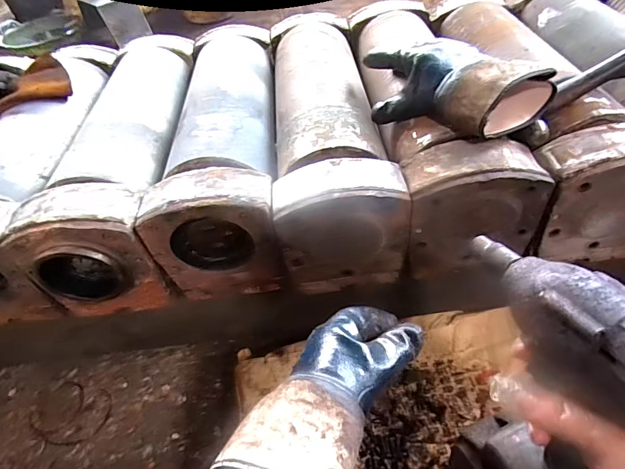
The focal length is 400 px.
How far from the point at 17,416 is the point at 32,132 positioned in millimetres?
563

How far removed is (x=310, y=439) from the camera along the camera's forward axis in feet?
0.893

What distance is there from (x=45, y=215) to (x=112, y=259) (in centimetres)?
8.9

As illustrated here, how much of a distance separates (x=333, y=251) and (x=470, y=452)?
256mm

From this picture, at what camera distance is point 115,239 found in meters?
0.472

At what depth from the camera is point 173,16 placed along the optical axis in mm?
2166

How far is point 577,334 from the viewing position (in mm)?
232

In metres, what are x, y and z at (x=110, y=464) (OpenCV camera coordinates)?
(-0.373, 0.424, 0.734)

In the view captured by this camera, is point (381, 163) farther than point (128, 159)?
No

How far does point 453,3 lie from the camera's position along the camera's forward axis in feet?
2.641

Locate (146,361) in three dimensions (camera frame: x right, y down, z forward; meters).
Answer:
(-0.354, 0.272, 0.849)

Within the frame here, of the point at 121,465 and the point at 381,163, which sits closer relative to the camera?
the point at 381,163

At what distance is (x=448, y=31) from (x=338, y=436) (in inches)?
29.49

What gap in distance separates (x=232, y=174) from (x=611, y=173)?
1.405ft

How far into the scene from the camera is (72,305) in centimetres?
55.0

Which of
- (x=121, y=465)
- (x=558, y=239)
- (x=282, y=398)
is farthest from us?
(x=121, y=465)

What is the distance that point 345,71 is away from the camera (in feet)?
2.098

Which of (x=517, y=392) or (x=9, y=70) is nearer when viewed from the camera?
(x=517, y=392)

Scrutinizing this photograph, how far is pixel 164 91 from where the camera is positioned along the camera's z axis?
717 mm

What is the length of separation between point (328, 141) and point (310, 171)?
2.00 inches

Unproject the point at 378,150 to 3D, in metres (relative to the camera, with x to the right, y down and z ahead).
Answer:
(0.085, -0.108, 0.514)

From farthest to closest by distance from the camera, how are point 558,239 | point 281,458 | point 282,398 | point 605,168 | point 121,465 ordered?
point 121,465 → point 558,239 → point 605,168 → point 282,398 → point 281,458

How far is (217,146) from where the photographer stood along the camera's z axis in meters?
0.516
